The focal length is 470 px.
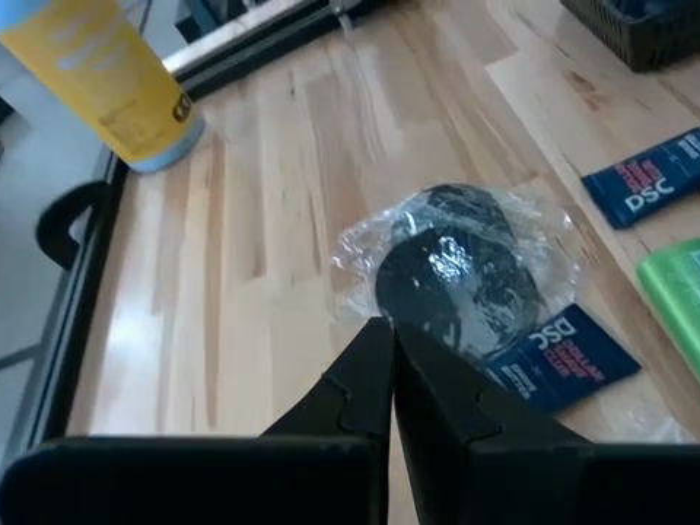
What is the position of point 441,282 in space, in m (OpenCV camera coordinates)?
(0.055, 0.012, 0.284)

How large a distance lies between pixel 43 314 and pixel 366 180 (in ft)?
7.513

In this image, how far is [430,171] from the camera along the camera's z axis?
1.213 ft

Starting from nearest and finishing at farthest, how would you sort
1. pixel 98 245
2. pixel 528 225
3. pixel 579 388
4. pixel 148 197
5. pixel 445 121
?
pixel 579 388
pixel 528 225
pixel 445 121
pixel 98 245
pixel 148 197

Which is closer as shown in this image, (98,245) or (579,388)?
(579,388)

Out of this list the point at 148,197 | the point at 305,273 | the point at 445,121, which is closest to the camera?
the point at 305,273

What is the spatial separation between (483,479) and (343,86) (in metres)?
0.486

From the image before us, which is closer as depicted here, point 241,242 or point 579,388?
point 579,388

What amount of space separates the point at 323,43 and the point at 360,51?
72mm

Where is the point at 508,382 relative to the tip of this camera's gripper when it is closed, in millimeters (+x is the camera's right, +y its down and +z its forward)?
(68, 39, 121)

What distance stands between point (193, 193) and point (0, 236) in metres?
3.019

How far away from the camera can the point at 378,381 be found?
74 mm

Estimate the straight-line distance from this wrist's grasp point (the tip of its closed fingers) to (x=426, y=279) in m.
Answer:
0.182

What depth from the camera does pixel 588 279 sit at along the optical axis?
26.8 centimetres

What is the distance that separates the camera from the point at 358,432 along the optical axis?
2.33 inches

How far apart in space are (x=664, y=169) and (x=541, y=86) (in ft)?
0.450

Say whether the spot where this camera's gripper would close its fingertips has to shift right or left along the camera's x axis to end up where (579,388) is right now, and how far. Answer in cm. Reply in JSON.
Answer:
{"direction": "right", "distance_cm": 10.1}

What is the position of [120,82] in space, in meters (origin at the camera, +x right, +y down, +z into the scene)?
(-0.232, -0.182, 0.473)

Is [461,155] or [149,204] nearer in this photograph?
[461,155]

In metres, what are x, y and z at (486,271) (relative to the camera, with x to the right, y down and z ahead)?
(0.080, 0.006, 0.279)

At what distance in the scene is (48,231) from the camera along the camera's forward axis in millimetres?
508

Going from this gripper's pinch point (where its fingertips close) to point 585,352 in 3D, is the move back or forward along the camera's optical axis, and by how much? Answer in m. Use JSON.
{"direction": "forward", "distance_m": 0.127}

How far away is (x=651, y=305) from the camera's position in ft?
0.806

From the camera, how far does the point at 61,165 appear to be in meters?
3.037

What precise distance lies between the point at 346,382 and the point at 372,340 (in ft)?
0.064

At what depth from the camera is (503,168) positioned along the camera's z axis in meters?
0.341

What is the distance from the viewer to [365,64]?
49.9cm
